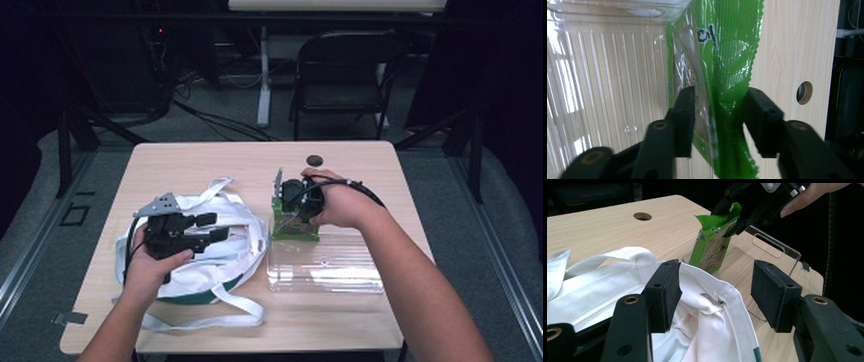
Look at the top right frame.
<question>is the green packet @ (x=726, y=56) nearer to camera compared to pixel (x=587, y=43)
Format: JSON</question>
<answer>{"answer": true}</answer>
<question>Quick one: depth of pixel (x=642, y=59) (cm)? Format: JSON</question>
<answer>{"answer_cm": 19.7}</answer>
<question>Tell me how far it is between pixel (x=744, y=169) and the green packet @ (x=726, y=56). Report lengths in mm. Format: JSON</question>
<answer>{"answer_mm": 62}</answer>
